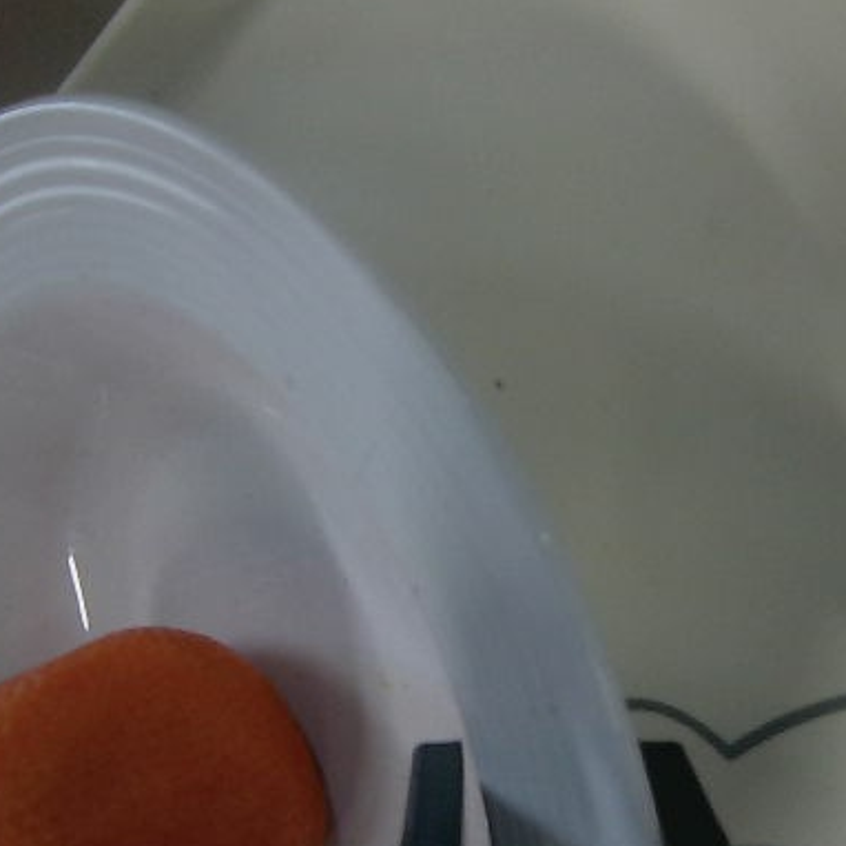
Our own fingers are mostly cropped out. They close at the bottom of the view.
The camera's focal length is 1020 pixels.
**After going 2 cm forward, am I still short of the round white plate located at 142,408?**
Yep.

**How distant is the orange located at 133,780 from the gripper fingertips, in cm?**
6.5

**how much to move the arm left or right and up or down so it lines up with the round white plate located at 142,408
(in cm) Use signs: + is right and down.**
(-7.2, -6.1)

